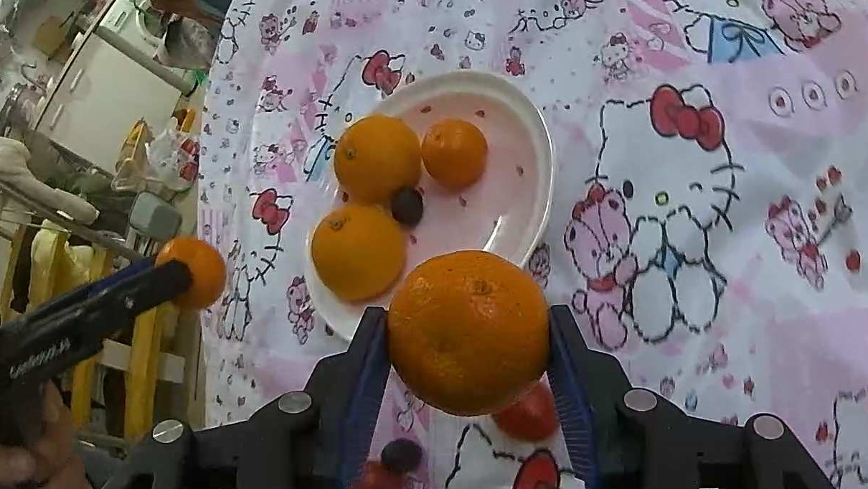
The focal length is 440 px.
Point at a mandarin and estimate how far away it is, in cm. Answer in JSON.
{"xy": [467, 317], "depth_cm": 10.1}
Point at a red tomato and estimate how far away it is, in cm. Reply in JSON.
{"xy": [375, 488], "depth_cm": 21.3}
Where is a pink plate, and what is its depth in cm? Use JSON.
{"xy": [498, 216], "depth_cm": 27.2}
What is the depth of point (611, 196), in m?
0.226
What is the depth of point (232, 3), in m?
0.463
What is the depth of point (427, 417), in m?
0.237
